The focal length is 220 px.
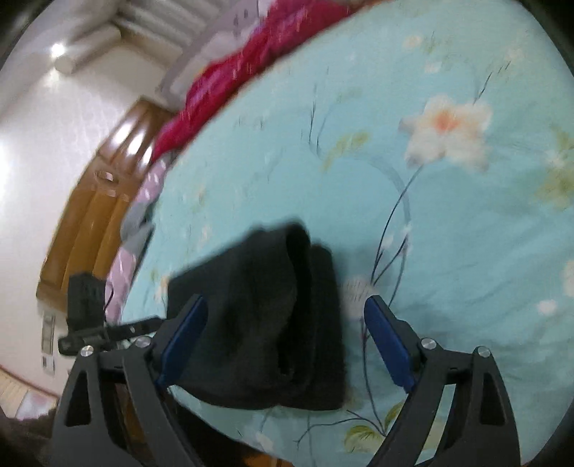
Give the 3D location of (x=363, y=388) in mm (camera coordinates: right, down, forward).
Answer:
(51, 97, 111)

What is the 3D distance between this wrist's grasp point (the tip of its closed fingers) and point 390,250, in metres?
0.077

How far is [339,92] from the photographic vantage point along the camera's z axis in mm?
279

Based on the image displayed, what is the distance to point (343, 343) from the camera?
134 millimetres

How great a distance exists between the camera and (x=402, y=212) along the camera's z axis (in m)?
0.145

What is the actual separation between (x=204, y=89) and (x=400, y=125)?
1.090m

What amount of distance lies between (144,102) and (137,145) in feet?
1.698

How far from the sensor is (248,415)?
0.167m

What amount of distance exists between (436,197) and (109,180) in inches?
66.00

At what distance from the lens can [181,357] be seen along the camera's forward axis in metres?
0.076

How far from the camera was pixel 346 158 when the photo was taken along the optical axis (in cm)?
21.5

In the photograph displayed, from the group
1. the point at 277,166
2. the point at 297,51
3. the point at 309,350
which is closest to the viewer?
the point at 309,350

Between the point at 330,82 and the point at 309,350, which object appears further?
the point at 330,82

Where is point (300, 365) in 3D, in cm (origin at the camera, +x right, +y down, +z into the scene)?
(1.0, 8.1, 12.3)

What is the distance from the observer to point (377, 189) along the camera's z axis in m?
0.172

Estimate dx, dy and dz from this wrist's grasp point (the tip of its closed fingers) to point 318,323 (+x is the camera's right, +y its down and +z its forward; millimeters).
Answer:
(21, 20, 7)

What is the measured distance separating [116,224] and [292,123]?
1.283m

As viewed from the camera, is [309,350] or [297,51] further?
[297,51]

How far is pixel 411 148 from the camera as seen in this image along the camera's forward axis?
0.528 feet

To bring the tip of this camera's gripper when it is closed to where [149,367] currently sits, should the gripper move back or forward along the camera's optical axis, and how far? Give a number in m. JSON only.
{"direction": "back", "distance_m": 0.073}

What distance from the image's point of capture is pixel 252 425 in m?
0.159

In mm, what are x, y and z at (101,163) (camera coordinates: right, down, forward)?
(-1292, -518, 1090)

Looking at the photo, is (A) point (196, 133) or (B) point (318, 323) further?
(A) point (196, 133)

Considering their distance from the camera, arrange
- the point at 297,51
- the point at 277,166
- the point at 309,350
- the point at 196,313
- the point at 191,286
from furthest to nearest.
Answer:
1. the point at 297,51
2. the point at 277,166
3. the point at 191,286
4. the point at 309,350
5. the point at 196,313

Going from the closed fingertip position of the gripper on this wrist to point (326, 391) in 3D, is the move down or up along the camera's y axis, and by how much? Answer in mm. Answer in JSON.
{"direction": "down", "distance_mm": 65}

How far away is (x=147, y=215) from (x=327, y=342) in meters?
1.096

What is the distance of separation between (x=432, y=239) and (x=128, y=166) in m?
1.757
